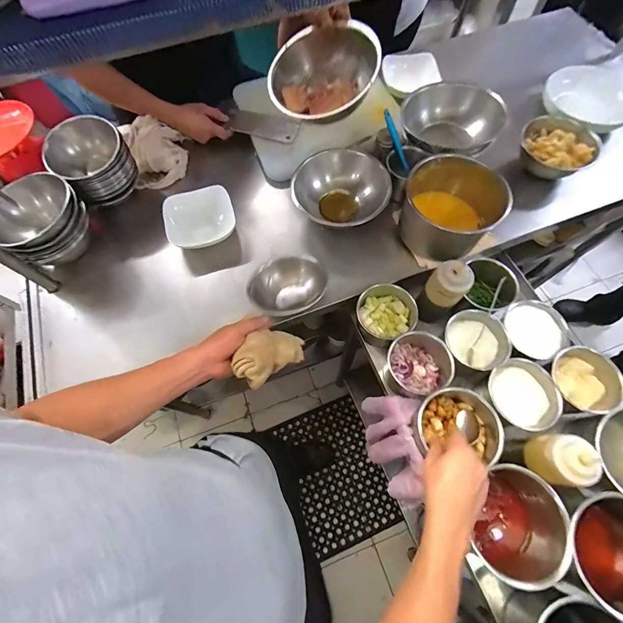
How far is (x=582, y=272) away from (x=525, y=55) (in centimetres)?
100.7

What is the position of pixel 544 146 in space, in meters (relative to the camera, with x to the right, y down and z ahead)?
(0.529, -0.373, 0.735)

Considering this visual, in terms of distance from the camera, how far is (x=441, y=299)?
0.620 meters

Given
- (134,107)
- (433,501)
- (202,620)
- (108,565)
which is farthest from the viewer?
(134,107)

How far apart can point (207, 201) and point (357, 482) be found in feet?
3.654

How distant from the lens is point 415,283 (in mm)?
705

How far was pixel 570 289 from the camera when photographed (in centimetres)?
150.3

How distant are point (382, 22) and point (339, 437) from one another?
1.400 m

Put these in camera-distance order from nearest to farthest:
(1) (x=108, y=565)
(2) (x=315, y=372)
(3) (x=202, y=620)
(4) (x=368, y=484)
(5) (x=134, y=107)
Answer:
(1) (x=108, y=565), (3) (x=202, y=620), (5) (x=134, y=107), (4) (x=368, y=484), (2) (x=315, y=372)

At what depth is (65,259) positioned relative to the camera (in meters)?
0.675

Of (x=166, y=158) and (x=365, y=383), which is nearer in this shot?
(x=166, y=158)

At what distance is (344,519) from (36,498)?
1240 mm

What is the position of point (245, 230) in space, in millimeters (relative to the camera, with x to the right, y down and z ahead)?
(-163, -199, 795)

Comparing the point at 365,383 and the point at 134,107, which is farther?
the point at 365,383

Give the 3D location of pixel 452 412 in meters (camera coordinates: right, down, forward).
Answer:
(0.260, 0.186, 0.597)

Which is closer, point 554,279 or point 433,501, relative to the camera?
point 433,501

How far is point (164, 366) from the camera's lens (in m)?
0.468

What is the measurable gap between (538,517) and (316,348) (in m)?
0.777

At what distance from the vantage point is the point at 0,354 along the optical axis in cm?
116.8

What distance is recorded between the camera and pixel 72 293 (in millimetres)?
682

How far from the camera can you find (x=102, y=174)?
65.8 cm

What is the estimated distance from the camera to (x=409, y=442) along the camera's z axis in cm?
59.8

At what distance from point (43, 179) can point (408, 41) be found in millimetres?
1092
